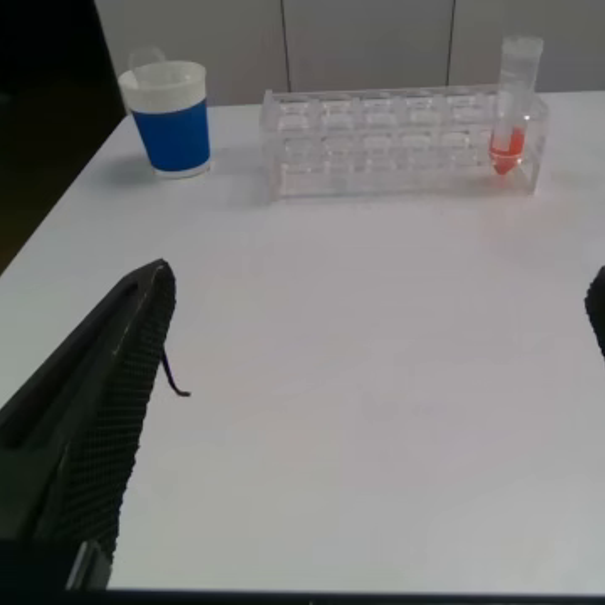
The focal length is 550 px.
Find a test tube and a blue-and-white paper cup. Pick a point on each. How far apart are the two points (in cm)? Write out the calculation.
Test tube: at (520, 49), depth ≈ 41.7 cm
Blue-and-white paper cup: at (162, 86), depth ≈ 51.6 cm
Gap across the image ≈ 30.7 cm
Depth gap = 51.6 − 41.7 = 9.9 cm
Distance = √(gap across the image² + depth gap²) = √(30.7² + 9.9²) = 32.3 cm
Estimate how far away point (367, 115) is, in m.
0.467
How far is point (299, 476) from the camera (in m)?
0.278
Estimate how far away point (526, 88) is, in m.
0.436
